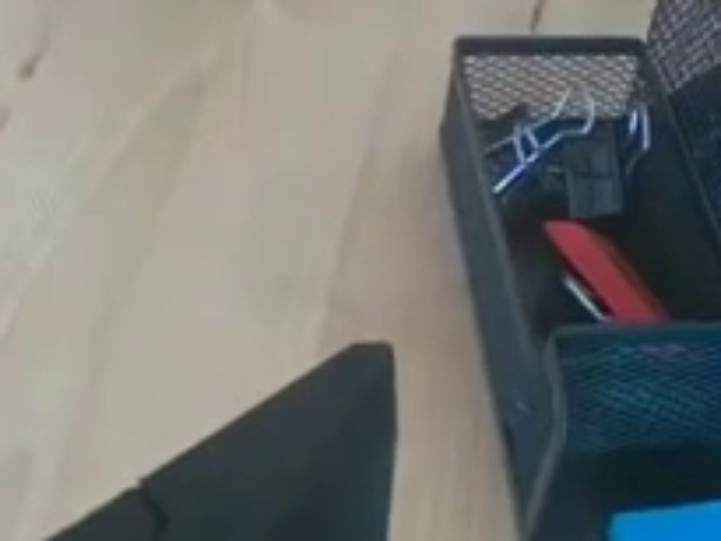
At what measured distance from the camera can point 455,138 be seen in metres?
0.304

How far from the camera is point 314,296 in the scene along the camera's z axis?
292 millimetres

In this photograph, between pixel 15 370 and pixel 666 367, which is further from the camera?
pixel 15 370

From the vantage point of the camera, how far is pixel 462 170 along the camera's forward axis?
29.8 centimetres

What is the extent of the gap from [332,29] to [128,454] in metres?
0.154

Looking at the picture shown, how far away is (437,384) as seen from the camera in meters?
0.277

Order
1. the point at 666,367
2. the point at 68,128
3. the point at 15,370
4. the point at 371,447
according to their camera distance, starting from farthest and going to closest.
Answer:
the point at 68,128, the point at 15,370, the point at 666,367, the point at 371,447

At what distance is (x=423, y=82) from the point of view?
34.4 centimetres

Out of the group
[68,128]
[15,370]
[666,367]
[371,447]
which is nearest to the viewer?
[371,447]

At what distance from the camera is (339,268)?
29.8cm

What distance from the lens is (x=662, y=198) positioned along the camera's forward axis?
0.915 ft

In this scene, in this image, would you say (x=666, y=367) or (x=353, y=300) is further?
(x=353, y=300)

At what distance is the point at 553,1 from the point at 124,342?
184 millimetres

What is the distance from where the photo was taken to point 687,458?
261mm

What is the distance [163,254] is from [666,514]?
0.456 feet

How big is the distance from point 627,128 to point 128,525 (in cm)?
24.1

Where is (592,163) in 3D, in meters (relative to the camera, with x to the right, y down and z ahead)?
(0.061, -0.028, 0.291)

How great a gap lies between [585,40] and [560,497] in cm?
12.3

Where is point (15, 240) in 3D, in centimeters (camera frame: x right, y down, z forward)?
(-8.4, -0.8, 29.8)

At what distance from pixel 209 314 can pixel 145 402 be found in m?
0.028

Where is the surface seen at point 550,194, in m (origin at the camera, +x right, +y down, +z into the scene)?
(0.050, -0.020, 0.292)

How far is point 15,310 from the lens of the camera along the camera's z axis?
11.22 inches
